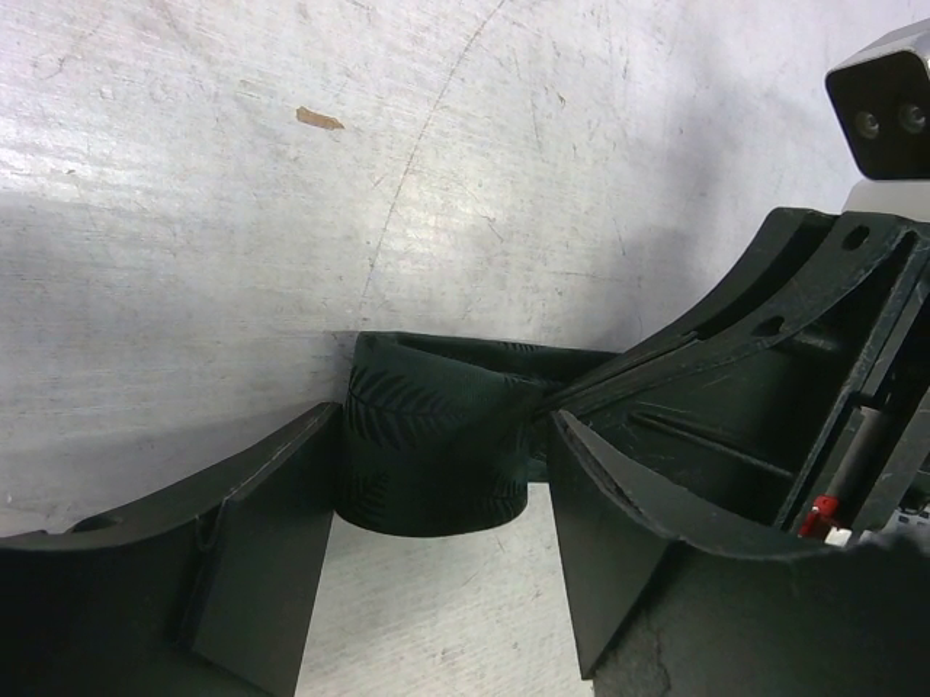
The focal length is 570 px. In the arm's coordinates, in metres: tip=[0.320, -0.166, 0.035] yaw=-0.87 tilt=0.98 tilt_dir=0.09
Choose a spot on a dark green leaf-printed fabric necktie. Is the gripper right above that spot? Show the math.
Dark green leaf-printed fabric necktie: at (441, 449)
Spot straight below the gripper: (442, 420)
Offset right in the picture ≈ -0.007 m
Offset up in the picture ≈ -0.005 m
Picture right, in the arm's axes = (cos(yaw), sin(yaw)) = (cos(-0.87), sin(-0.87)) = (0.645, -0.764)
Picture up, in the arm's axes = (-sin(yaw), cos(yaw)) = (0.764, 0.645)
Move = offset right × picture right + offset up × picture up = -0.007 × (0.645, -0.764) + (-0.005) × (0.764, 0.645) = (-0.008, 0.002) m
Target = tip + move = (0.320, -0.166) + (-0.008, 0.002) = (0.312, -0.164) m
Distance to move = √((-0.008)² + 0.002²) = 0.008 m
Lined up (within 0.02 m)? 0.008 < 0.02, so yes
